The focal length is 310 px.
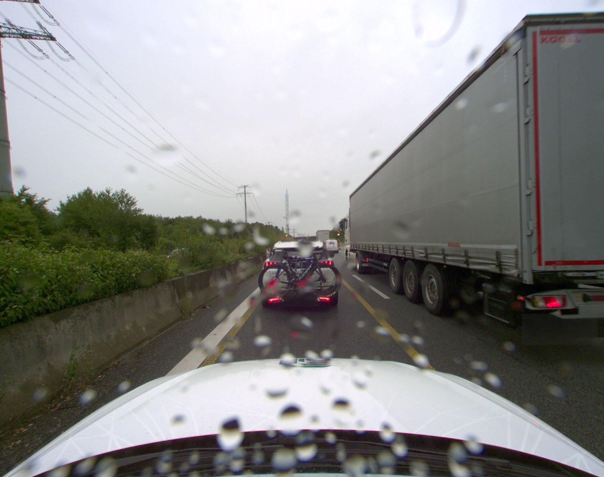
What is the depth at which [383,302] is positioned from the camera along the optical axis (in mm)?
7653

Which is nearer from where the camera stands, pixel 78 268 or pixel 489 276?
pixel 78 268

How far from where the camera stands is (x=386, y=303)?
24.7 feet

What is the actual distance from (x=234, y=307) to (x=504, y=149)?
6.11 metres

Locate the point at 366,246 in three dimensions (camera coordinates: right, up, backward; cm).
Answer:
(260, -31, -1250)

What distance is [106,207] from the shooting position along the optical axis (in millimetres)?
37765

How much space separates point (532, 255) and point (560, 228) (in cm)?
37

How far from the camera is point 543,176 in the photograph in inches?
131

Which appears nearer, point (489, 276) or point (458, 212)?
point (489, 276)

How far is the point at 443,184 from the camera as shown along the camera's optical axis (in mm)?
5588

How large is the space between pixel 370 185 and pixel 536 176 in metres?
8.59

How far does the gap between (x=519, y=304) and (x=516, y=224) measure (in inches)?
35.8

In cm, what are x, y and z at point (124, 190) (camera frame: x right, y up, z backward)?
(-2327, 623, -4099)

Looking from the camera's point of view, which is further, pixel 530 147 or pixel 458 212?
pixel 458 212

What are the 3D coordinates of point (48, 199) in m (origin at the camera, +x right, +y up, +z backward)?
(-30.45, 4.63, -37.42)

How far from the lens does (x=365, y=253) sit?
46.8 ft

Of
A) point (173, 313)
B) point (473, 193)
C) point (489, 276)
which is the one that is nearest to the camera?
point (489, 276)

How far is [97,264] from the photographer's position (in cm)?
433

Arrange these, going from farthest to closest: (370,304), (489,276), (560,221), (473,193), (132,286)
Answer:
(370,304) > (132,286) > (473,193) > (489,276) > (560,221)

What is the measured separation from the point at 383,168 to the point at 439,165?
14.3 feet

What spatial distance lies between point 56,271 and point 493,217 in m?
5.54

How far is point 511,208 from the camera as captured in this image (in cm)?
372

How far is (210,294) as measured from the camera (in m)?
8.30
